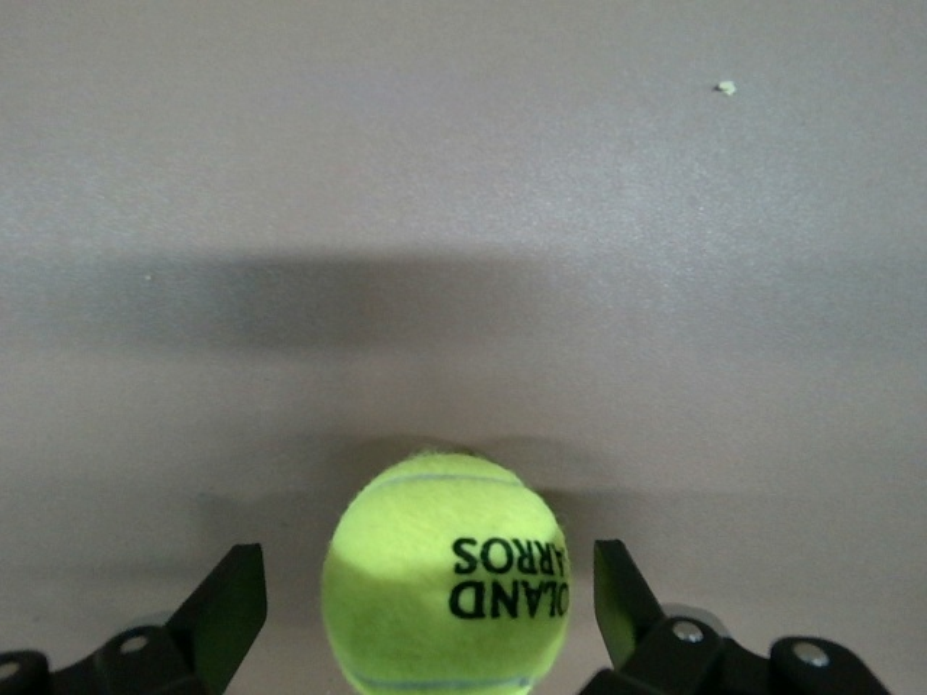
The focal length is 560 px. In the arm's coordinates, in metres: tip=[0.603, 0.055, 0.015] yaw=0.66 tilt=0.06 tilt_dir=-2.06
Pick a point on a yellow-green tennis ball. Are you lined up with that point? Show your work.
Yellow-green tennis ball: pixel (446, 575)
Going straight down, the gripper lands at: (430, 553)
Offset right in the image ≈ 0.007 m
Offset up in the image ≈ 0.014 m, ignoring height (the point only appears below the landing spot because of the viewpoint)
Image right, in the arm's axes = (cos(yaw), sin(yaw)) = (cos(0.66), sin(0.66)) = (0.790, 0.613)
Image up, in the arm's axes = (-sin(yaw), cos(yaw)) = (-0.613, 0.790)
Move = offset right × image right + offset up × image up = 0.007 × (0.790, 0.613) + 0.014 × (-0.613, 0.790) = (-0.003, 0.015) m
New position = tip + move = (0.603, 0.055) + (-0.003, 0.015) = (0.600, 0.070) m
Distance to move = √((-0.003)² + 0.015²) = 0.015 m
Lined up (within 0.02 m)? 0.015 < 0.02, so yes
